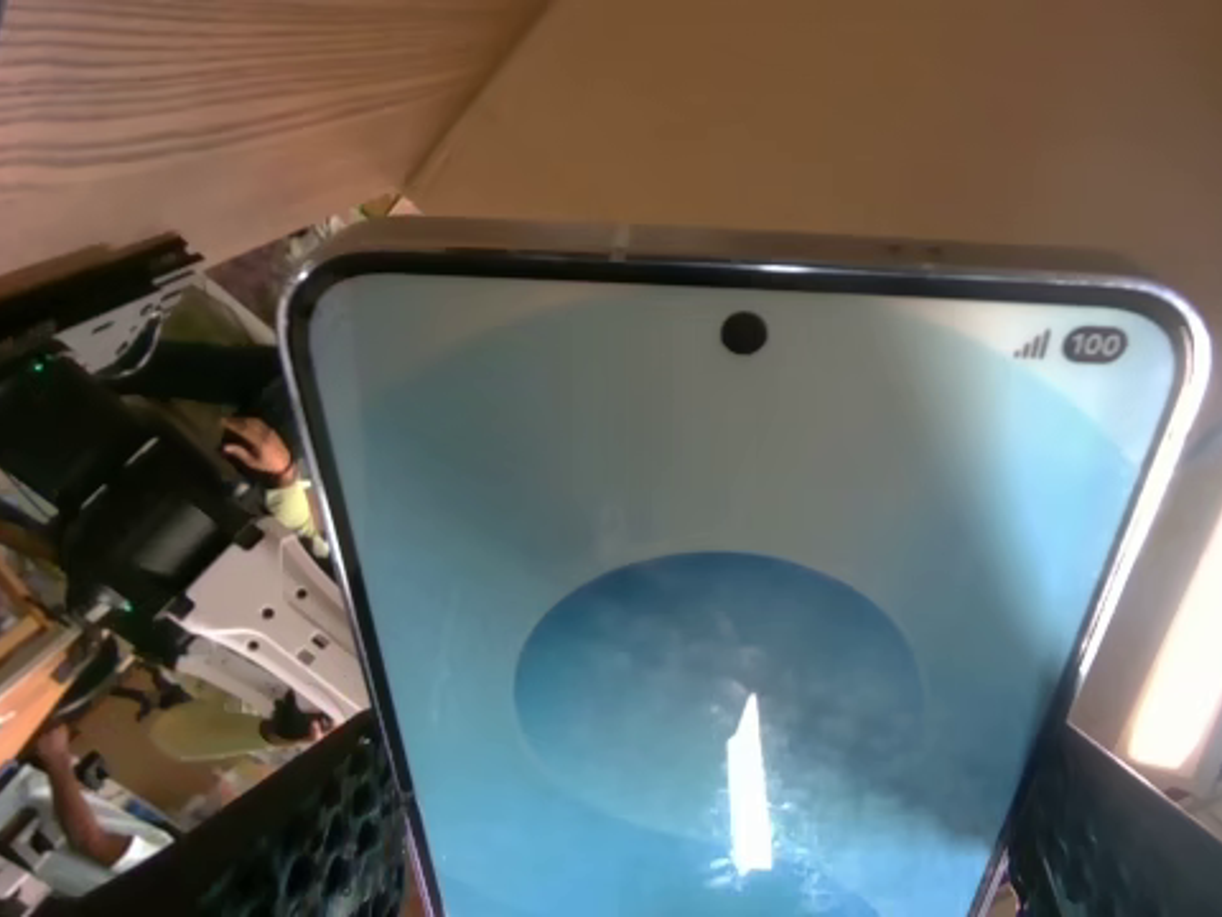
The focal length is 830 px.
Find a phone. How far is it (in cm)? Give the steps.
Location: (742, 487)
Edges: (339, 563), (1112, 596)
Apparent size = √((1112 − 339)² + (596 − 563)²) = 774 px
Actual size ≈ 7.0 cm
Depth = focal length × actual size / apparent size = 830 × 7.0 / 774 = 7.5 cm
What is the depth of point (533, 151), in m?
0.843
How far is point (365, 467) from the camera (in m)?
0.070
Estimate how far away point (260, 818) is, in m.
0.069
